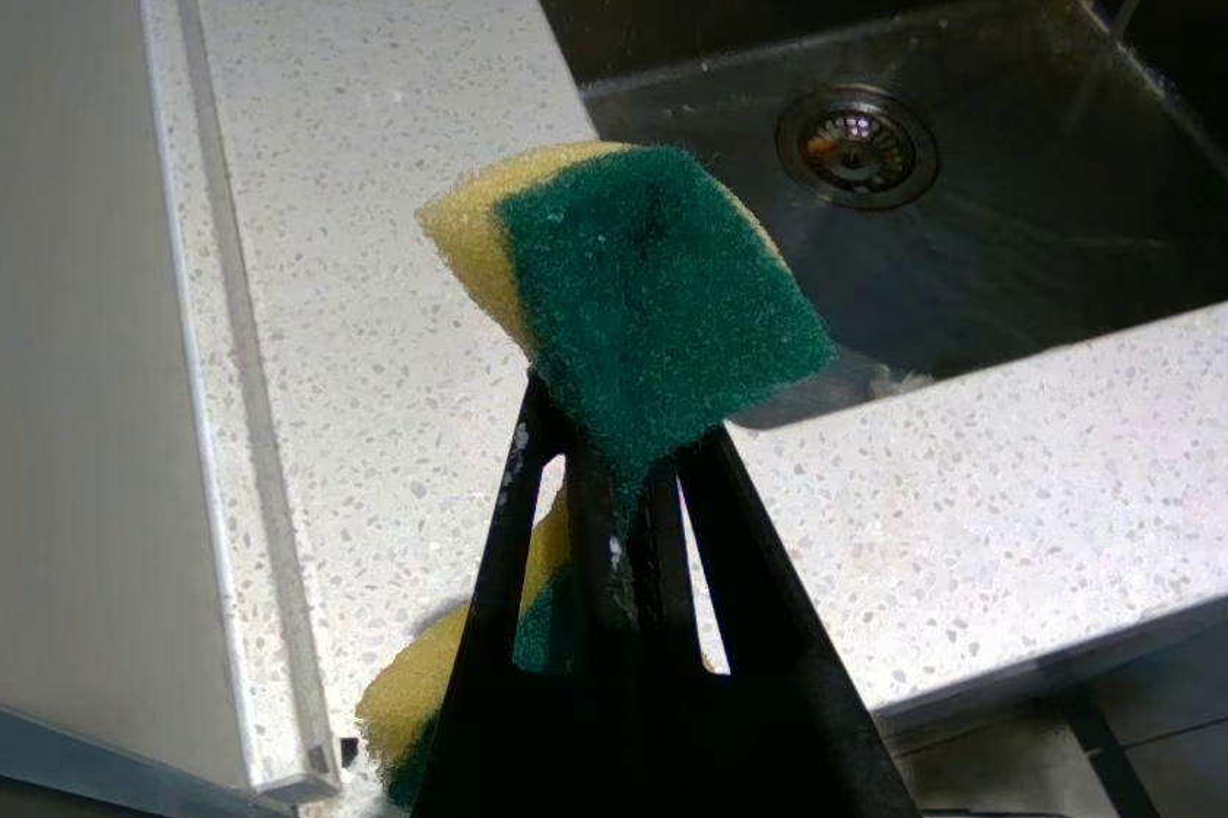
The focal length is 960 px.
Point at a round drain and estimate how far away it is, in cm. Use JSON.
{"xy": [854, 142], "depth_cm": 70.3}
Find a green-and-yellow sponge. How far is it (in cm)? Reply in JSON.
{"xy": [602, 244], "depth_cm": 9.2}
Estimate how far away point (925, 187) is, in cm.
68.5
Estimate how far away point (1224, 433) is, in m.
0.335
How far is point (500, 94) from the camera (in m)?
0.427
